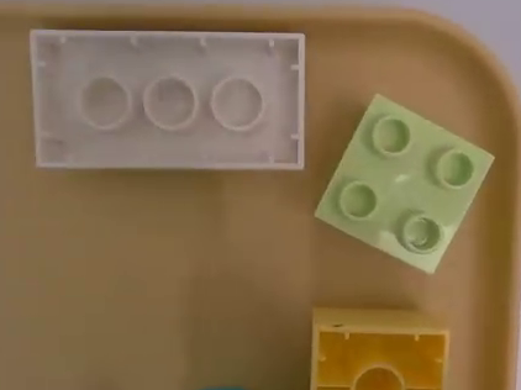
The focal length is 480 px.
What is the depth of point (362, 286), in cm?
13.3
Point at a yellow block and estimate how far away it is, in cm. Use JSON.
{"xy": [378, 359], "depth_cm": 11.5}
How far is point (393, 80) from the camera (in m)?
0.126
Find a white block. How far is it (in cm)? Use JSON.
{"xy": [162, 100], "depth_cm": 11.7}
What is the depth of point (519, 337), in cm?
13.2
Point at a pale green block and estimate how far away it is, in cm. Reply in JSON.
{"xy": [405, 183], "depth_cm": 11.4}
